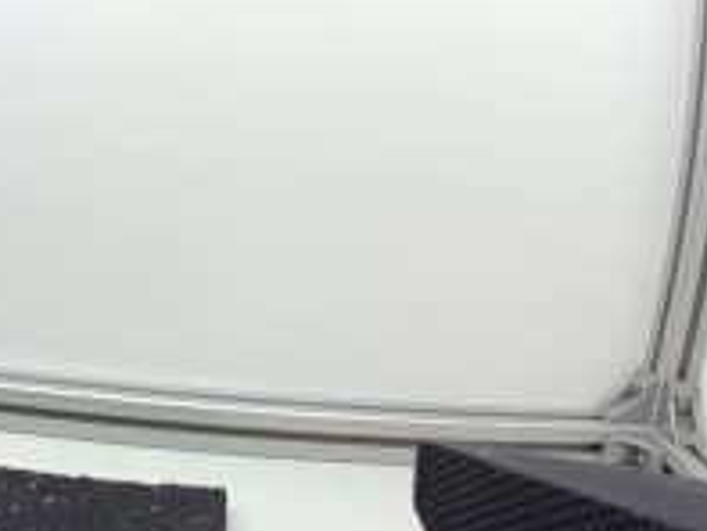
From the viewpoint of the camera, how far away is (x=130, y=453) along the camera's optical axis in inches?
23.06

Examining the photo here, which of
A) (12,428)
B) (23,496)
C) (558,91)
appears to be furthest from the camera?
(558,91)

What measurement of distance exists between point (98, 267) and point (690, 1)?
0.538 metres

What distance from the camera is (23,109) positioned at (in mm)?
576

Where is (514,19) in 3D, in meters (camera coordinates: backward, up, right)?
(-0.612, 0.189, 0.132)

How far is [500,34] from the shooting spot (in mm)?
614

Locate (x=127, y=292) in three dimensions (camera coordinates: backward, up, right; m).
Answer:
(-0.623, -0.022, -0.176)

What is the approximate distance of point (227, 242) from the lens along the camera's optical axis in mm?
624

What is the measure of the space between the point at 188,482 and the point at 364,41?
13.80 inches

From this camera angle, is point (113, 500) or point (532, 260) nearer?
point (113, 500)

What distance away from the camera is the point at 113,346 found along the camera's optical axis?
2.071 ft

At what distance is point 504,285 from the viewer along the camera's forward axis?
66.3 centimetres

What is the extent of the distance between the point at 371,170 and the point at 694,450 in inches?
13.82

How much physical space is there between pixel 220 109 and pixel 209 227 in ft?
0.300

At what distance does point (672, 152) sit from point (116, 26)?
464 mm

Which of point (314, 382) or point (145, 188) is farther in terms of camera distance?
point (314, 382)

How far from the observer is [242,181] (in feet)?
2.017

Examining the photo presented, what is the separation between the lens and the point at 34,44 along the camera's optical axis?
56.5 centimetres

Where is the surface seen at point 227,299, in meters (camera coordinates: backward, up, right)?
(-0.635, -0.027, -0.098)

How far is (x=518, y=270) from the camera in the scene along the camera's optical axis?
66.2 cm

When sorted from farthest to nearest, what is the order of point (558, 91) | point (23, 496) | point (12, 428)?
point (558, 91), point (12, 428), point (23, 496)

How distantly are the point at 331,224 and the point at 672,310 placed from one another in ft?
0.974
